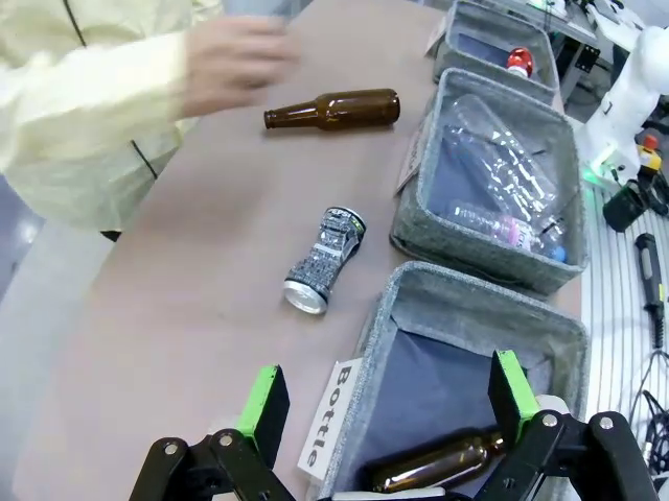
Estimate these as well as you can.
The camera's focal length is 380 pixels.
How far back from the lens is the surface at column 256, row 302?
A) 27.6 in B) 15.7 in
B
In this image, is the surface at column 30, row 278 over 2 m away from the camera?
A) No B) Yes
A
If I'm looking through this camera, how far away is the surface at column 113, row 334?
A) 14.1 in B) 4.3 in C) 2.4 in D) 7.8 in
A
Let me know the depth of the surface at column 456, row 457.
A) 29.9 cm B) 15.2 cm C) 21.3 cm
A
